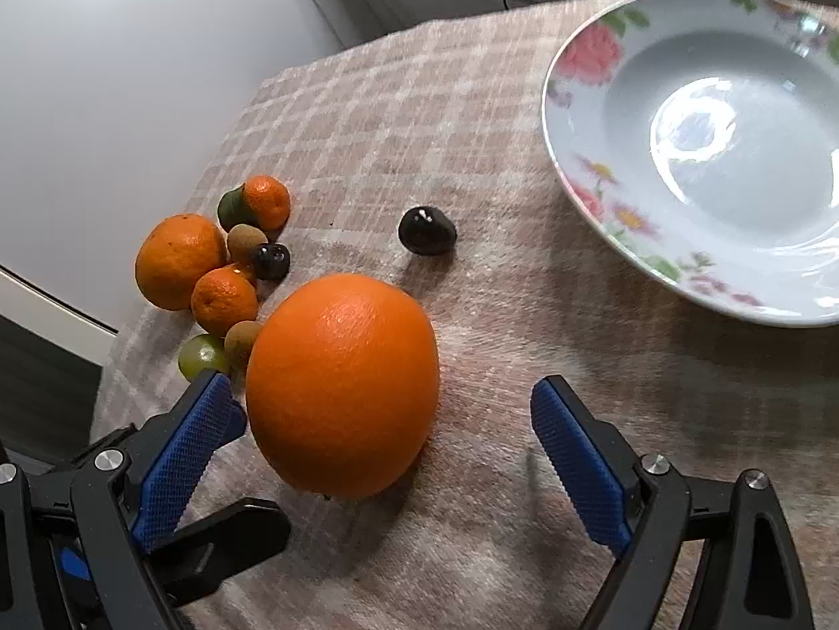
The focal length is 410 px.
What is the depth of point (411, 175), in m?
0.22
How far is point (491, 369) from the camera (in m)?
0.14
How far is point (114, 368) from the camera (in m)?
0.33
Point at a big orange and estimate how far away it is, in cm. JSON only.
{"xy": [342, 366], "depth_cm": 11.0}
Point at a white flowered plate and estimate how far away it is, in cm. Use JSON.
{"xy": [720, 169], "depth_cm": 11.7}
